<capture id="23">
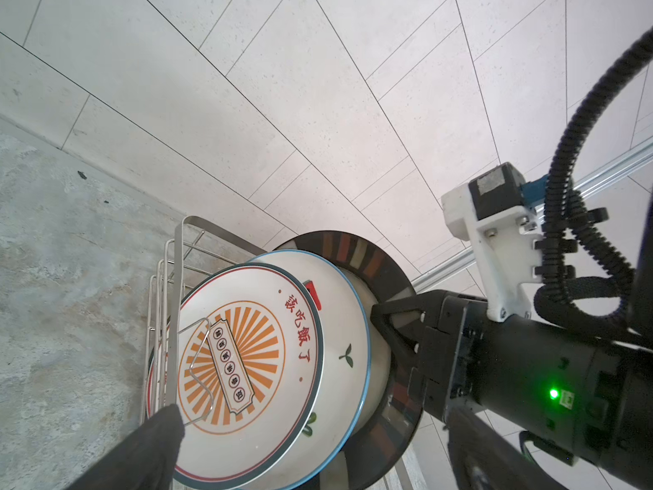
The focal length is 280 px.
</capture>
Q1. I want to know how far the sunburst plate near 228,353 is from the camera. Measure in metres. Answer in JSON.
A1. {"value_m": 0.258}

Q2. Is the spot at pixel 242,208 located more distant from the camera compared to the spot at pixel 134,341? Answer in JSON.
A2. {"value": true}

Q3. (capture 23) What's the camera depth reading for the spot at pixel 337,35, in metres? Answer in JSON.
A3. {"value_m": 0.362}

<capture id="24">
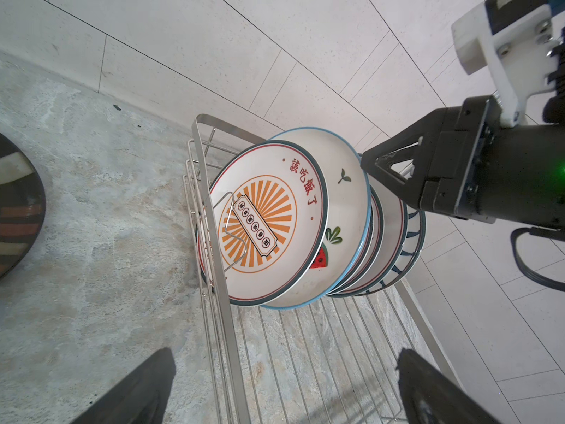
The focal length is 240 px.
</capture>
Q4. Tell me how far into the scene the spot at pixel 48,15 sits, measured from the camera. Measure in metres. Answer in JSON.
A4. {"value_m": 0.326}

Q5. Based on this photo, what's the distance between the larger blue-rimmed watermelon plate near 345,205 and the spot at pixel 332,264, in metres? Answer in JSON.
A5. {"value_m": 0.058}

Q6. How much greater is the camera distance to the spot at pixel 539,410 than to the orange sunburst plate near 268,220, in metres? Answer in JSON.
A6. {"value_m": 0.217}

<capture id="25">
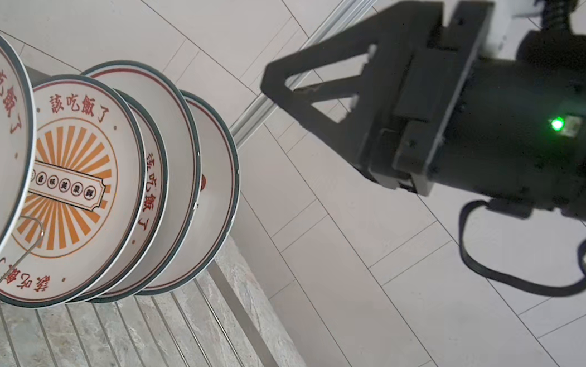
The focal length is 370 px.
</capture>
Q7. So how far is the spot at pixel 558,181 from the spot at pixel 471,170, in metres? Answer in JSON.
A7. {"value_m": 0.031}

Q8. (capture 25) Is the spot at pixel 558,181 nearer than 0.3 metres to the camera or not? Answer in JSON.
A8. {"value": true}

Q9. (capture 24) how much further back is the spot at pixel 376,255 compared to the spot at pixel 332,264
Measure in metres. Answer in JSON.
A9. {"value_m": 0.061}

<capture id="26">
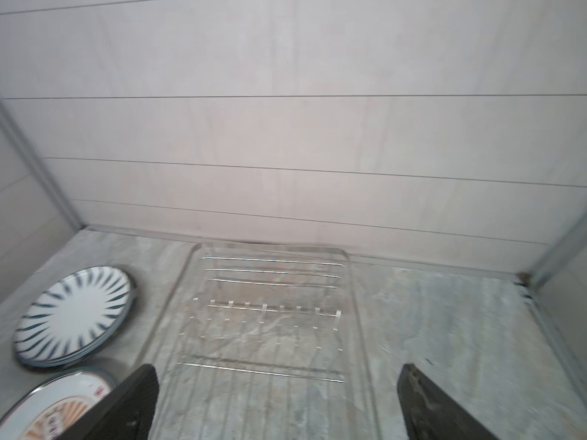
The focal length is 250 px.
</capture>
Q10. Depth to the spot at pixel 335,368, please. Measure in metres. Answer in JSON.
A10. {"value_m": 0.415}

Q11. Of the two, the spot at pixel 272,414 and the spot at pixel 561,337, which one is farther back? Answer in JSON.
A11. {"value": "spot at pixel 561,337"}

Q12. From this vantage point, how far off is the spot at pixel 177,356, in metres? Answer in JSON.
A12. {"value_m": 0.421}

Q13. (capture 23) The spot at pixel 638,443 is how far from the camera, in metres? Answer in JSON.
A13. {"value_m": 0.117}

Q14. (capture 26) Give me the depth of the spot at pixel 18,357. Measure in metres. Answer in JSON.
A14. {"value_m": 0.382}

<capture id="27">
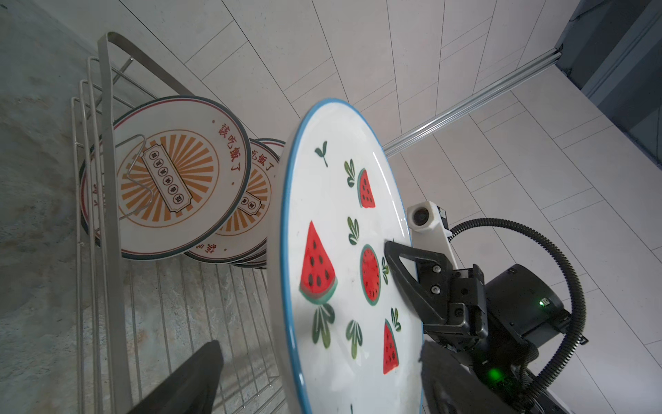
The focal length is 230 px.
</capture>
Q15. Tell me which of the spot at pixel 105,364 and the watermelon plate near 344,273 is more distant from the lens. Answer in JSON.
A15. {"value": "spot at pixel 105,364"}

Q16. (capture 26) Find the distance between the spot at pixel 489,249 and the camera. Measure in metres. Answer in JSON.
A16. {"value_m": 0.577}

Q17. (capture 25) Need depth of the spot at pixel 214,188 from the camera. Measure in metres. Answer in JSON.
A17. {"value_m": 0.355}

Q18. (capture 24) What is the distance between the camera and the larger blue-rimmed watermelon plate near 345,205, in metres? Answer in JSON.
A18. {"value_m": 0.245}

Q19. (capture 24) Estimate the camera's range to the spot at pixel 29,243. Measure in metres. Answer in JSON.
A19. {"value_m": 0.194}

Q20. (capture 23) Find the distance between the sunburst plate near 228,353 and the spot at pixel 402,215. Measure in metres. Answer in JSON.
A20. {"value_m": 0.482}

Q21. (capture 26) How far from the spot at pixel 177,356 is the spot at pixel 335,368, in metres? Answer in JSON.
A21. {"value_m": 0.283}

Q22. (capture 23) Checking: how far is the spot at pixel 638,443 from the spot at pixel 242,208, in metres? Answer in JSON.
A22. {"value_m": 0.498}

